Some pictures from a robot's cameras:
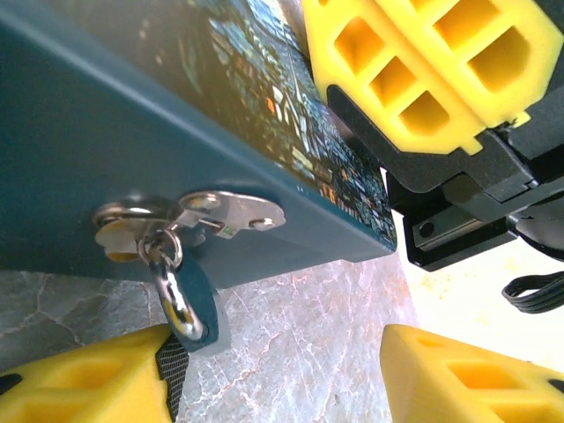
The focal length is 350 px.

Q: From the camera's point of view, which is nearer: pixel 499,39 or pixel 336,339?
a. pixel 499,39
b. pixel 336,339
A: a
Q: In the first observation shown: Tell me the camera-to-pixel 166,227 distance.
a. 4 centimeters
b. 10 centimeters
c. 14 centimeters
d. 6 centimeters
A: d
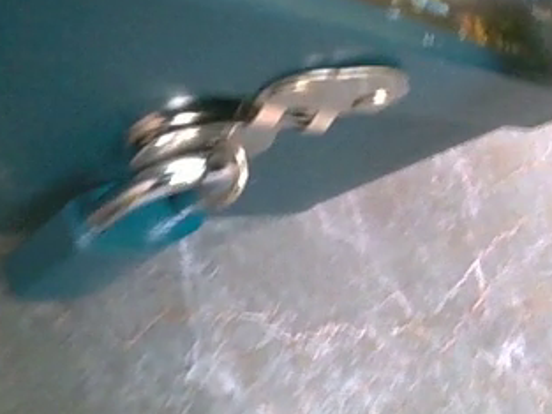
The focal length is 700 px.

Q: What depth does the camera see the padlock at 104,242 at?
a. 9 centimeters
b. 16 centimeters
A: a
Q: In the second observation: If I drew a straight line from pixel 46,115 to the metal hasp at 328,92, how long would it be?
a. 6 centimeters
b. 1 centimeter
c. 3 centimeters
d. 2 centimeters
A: c
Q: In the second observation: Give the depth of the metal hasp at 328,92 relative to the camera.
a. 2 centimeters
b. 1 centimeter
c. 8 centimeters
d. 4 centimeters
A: c
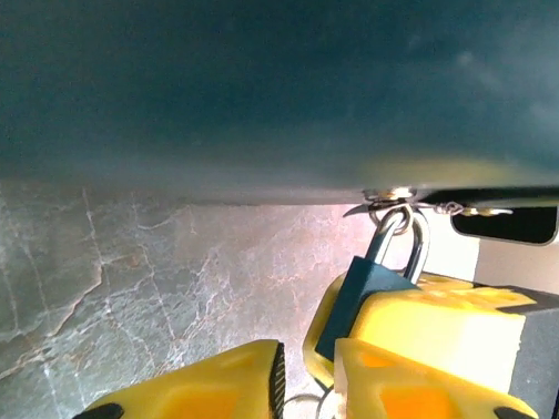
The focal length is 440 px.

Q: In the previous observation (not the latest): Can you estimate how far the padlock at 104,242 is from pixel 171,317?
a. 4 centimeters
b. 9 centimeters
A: a
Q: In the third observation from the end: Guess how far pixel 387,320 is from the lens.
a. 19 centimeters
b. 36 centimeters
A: b
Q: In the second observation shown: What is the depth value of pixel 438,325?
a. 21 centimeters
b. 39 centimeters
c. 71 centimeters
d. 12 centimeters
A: a
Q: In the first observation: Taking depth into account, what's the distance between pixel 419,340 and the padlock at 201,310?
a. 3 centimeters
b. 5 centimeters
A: b
